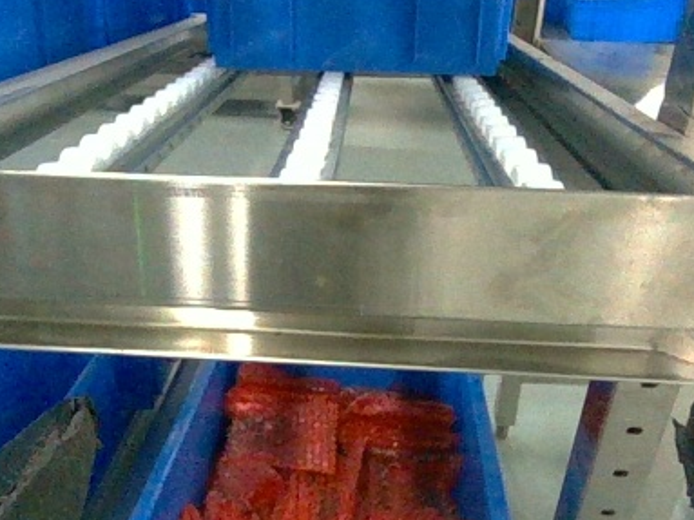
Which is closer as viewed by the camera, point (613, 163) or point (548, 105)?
point (613, 163)

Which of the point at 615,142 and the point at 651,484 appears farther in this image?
the point at 651,484

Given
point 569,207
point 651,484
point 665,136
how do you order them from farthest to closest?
point 651,484 → point 665,136 → point 569,207

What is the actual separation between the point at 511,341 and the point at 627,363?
0.059 metres

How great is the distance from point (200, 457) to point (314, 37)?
1.608ft

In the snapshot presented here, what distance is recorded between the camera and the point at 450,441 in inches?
35.76

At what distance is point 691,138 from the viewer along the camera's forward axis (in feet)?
1.446

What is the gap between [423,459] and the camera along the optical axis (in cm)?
89.5

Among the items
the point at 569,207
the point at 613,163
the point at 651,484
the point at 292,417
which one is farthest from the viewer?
the point at 292,417

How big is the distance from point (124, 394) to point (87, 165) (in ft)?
2.093

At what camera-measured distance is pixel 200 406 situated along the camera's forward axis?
83.4cm

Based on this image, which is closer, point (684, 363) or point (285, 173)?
point (684, 363)

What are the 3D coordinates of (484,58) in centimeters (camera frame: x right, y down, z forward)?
(14.5, -21.4, 77.6)

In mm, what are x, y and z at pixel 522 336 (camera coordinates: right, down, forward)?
(86, 38, 363)

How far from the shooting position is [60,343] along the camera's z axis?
1.231 feet

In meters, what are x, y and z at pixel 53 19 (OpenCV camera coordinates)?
(-0.292, -0.240, 0.706)

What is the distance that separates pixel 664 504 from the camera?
676 millimetres

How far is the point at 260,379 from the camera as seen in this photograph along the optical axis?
960 mm

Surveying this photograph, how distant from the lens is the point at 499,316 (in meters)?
0.354

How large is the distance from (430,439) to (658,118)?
0.543 metres

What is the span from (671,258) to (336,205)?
0.155 metres

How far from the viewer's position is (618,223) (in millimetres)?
332

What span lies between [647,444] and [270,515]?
389mm
